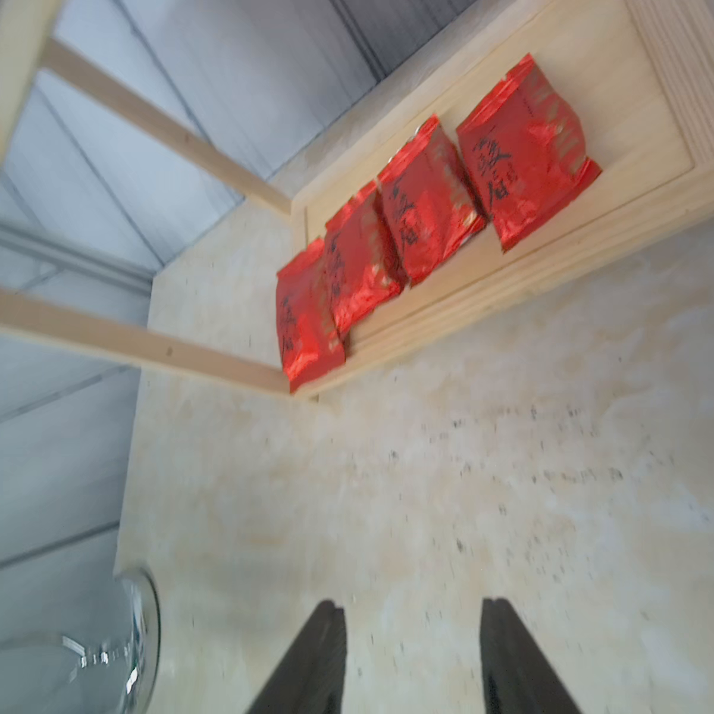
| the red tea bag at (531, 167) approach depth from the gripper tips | 156 millimetres |
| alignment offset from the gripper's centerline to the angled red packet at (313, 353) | 74 millimetres to the left / 23 millimetres down |
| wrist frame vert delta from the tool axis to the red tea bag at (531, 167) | 87 millimetres up |
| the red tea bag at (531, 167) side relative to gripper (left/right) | Right |
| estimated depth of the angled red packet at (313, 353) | 284 millimetres |
